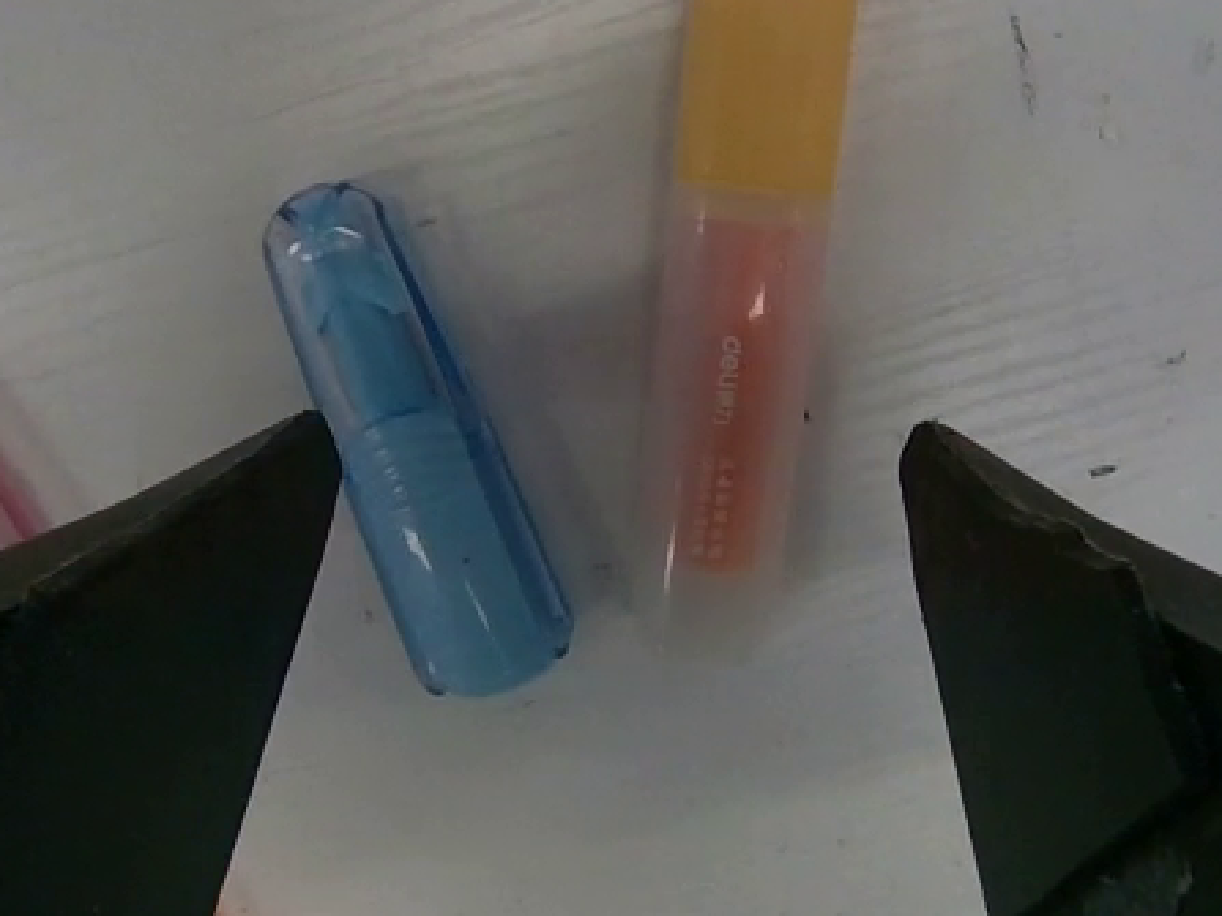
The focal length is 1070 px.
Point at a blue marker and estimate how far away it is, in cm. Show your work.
Pixel: (416, 479)
Edges: (313, 186), (510, 687)
Span in the image = √((510 − 313)² + (687 − 186)²) = 538 px
Actual span ≈ 8.5 cm
Distance = focal length × actual span / span in the image = 1070 × 8.5 / 538 = 16.9 cm
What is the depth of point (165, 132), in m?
0.17
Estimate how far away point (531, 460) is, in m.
0.18
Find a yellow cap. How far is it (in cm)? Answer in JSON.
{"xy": [772, 42], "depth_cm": 14.9}
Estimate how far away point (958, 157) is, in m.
0.17
